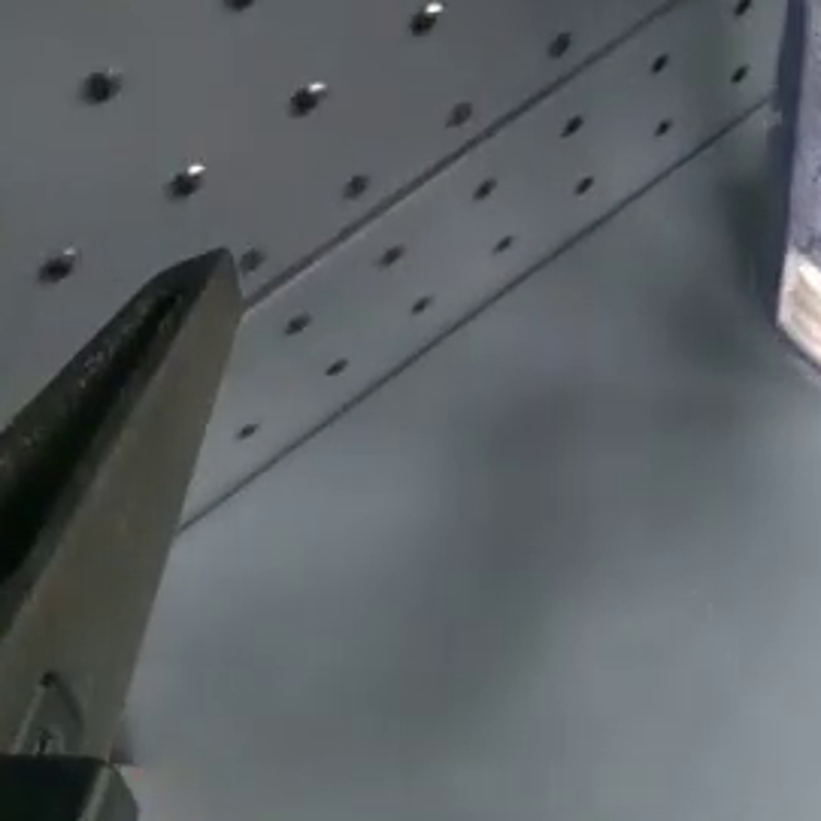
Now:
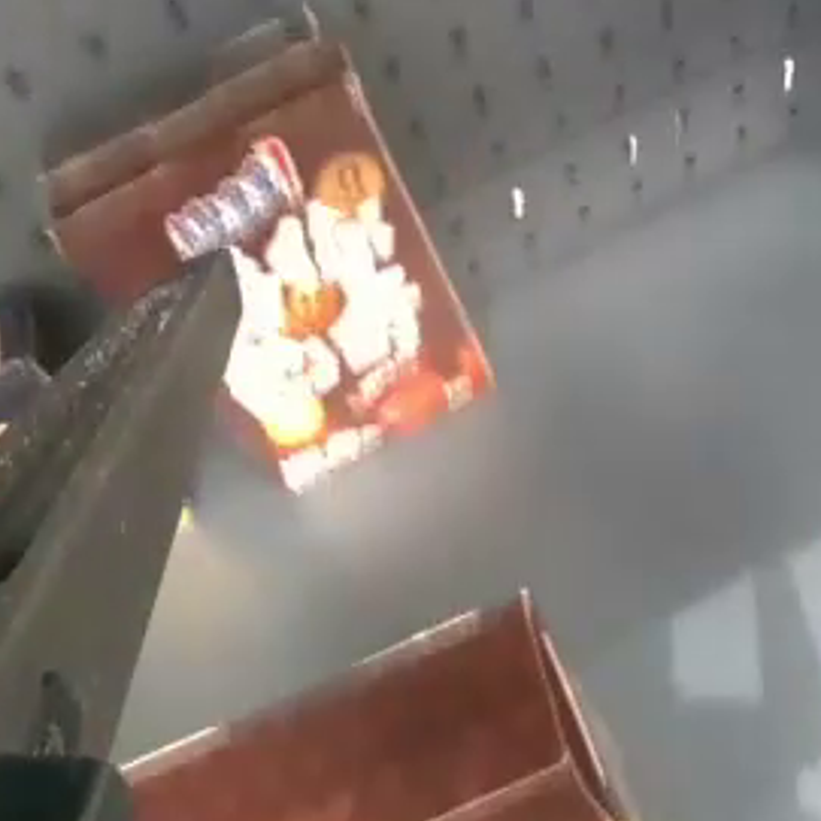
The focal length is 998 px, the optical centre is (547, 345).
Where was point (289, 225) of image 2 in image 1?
out of view
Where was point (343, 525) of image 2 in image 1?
out of view
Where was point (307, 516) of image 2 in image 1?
out of view
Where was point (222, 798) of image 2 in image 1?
out of view
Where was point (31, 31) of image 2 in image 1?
out of view
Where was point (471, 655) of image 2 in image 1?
out of view
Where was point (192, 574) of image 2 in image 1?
out of view
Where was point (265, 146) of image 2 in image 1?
out of view
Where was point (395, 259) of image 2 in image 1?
out of view
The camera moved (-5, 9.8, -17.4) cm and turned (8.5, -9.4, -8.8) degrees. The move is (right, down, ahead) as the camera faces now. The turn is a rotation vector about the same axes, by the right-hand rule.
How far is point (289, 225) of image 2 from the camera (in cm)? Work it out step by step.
In image 1: out of view, so can't triangulate
Estimated depth ≈ 29.2 cm
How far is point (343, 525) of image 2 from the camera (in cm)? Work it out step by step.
In image 1: out of view, so can't triangulate
Estimated depth ≈ 36.1 cm
